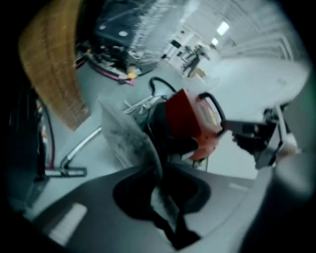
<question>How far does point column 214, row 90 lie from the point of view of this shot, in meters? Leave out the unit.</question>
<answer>1.81</answer>
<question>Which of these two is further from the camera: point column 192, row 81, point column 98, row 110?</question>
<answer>point column 192, row 81</answer>
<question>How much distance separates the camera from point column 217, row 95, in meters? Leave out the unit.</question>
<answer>1.49</answer>
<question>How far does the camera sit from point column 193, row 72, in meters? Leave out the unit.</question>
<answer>2.61</answer>
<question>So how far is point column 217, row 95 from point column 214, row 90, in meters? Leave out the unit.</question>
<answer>0.50</answer>
